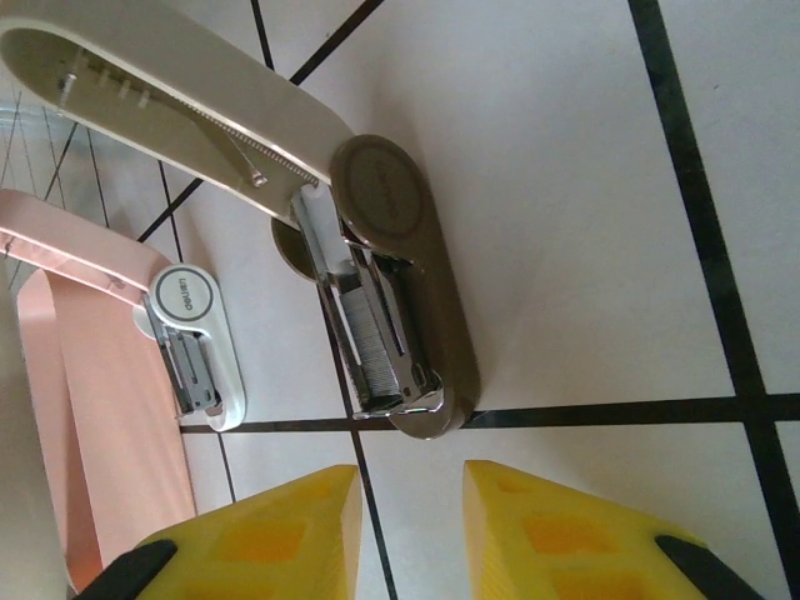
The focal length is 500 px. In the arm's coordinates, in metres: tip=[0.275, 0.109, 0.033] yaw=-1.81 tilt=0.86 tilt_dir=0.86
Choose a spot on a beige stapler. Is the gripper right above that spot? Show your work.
Beige stapler: at (126, 68)
Spot straight below the gripper: (487, 450)
Offset right in the picture ≈ -0.022 m
Offset up in the picture ≈ 0.074 m
Picture right, in the arm's axes = (cos(yaw), sin(yaw)) = (cos(-1.81), sin(-1.81)) = (-0.237, -0.972)
Picture up, in the arm's axes = (-sin(yaw), cos(yaw)) = (0.972, -0.237)
Move = offset right * picture right + offset up * picture up = -0.022 * (-0.237, -0.972) + 0.074 * (0.972, -0.237) = (0.077, 0.004) m
New position = tip + move = (0.275, 0.109) + (0.077, 0.004) = (0.352, 0.113) m
Distance to move = sqrt(0.077^2 + 0.004^2) = 0.077 m
Lined up (within 0.02 m)? 0.077 >= 0.02, so no
